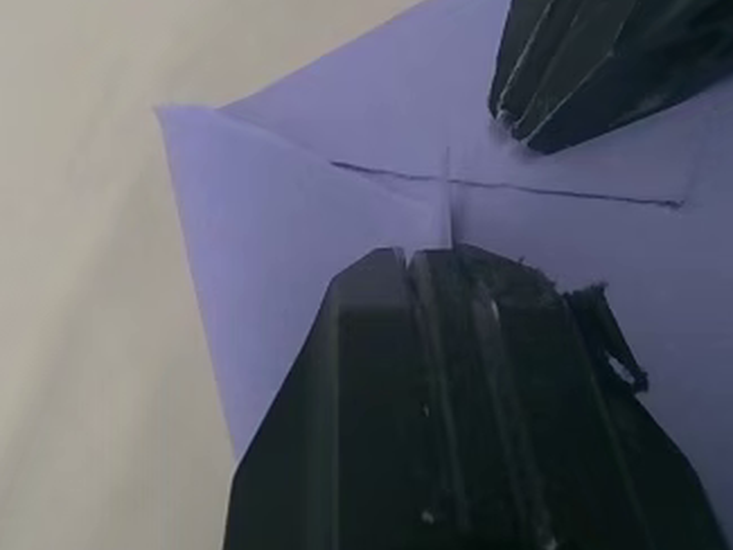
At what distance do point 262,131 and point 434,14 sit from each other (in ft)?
0.097

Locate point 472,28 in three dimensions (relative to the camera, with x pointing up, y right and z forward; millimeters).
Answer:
(33, 14, 118)

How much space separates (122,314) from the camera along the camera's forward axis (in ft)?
0.393

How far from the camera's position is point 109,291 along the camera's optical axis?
12.3 centimetres

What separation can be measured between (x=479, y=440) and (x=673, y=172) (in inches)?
1.91

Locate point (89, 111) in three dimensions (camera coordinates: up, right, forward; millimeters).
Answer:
(27, -46, 146)

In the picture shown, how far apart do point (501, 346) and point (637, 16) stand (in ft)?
0.121

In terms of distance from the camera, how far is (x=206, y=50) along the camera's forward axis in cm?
13.9

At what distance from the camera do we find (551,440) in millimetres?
62

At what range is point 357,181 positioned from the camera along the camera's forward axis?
0.370 feet

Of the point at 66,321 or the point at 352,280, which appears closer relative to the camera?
the point at 352,280

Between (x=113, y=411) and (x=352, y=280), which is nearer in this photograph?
(x=352, y=280)

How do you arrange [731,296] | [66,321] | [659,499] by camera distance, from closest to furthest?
[659,499] → [731,296] → [66,321]

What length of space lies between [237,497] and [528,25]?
0.061 m

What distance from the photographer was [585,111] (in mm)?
96

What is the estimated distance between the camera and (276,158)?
4.70 inches

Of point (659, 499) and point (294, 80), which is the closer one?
point (659, 499)

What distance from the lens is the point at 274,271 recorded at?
11.0 centimetres

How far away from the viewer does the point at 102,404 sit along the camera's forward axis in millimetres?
116

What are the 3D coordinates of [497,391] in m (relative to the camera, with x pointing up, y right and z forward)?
(-0.008, 0.009, 0.065)

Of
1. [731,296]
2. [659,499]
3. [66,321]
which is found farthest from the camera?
[66,321]

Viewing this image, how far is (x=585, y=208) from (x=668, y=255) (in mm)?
11
